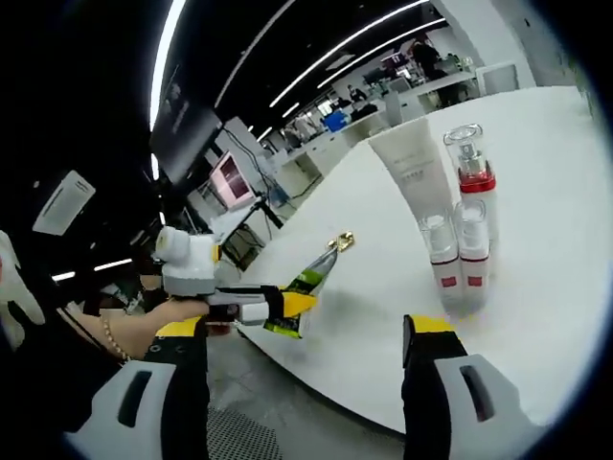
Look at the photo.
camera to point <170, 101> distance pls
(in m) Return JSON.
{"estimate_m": 0.576}
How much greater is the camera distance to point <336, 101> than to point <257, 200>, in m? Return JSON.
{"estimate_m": 3.922}
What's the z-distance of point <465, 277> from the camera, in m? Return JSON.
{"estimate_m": 0.137}
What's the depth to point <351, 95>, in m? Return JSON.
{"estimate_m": 4.570}
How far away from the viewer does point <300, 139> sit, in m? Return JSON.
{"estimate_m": 4.762}
